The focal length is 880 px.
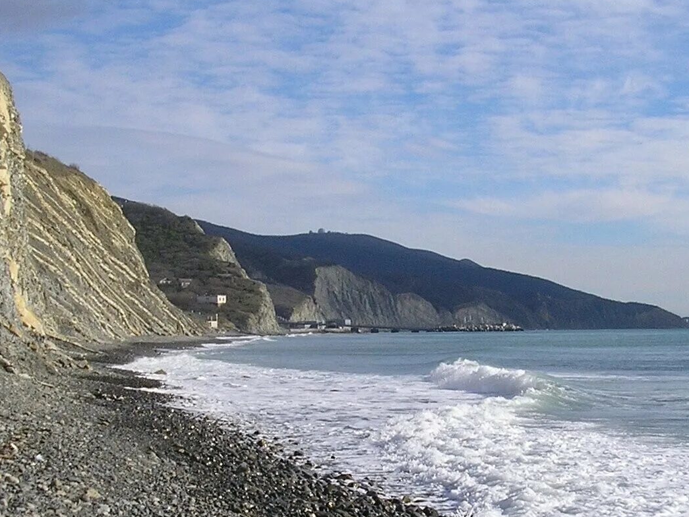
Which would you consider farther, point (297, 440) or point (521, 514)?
point (297, 440)

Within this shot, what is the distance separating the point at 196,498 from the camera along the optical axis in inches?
344

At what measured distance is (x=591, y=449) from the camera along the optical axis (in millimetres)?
13294

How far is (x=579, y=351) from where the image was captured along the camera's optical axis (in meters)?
61.1

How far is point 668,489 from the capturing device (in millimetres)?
10079

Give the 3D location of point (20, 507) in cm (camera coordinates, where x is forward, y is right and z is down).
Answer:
(708, -247, 192)

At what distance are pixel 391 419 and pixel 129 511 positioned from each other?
1064cm

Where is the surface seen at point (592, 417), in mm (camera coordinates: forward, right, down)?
(18095, 5207, 3352)

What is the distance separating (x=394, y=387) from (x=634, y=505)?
18613 mm

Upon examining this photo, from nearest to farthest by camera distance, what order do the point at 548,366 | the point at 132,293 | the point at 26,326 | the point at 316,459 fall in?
the point at 316,459 < the point at 26,326 < the point at 548,366 < the point at 132,293

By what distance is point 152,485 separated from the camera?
9046 mm

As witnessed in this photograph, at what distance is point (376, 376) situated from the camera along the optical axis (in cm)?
3365

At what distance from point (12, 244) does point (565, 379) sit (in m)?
18.6

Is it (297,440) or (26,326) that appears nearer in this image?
(297,440)

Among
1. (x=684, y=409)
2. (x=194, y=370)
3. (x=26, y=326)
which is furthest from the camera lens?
(x=194, y=370)

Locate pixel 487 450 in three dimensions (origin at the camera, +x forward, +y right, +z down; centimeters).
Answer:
(1336, 220, 294)

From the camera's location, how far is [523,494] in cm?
992

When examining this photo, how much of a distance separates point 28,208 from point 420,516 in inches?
1722

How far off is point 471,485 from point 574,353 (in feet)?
160

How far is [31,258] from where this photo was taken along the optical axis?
3888cm

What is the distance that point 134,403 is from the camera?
58.6 ft

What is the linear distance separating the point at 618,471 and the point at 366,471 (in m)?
3.31

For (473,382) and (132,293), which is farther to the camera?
(132,293)
